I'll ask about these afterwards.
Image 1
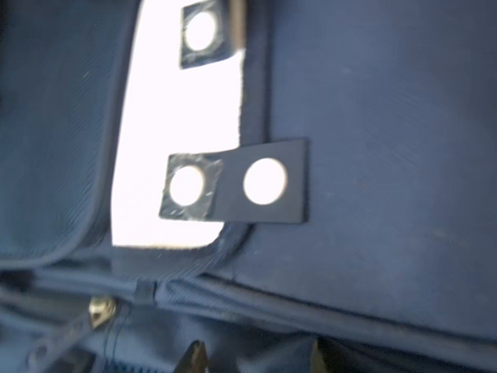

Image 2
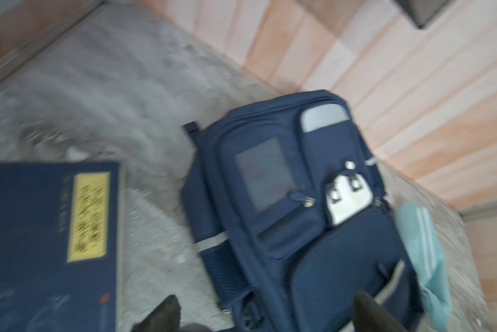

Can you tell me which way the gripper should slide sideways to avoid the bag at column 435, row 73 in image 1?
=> left
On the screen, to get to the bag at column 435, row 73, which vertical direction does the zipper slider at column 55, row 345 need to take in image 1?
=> up
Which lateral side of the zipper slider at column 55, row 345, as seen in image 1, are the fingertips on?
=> right
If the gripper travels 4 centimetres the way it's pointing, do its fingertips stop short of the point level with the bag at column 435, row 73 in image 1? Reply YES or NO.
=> NO
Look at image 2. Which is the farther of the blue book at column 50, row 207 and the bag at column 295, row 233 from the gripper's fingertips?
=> blue book
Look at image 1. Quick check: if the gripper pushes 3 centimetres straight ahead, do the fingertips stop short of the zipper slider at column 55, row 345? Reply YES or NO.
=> NO
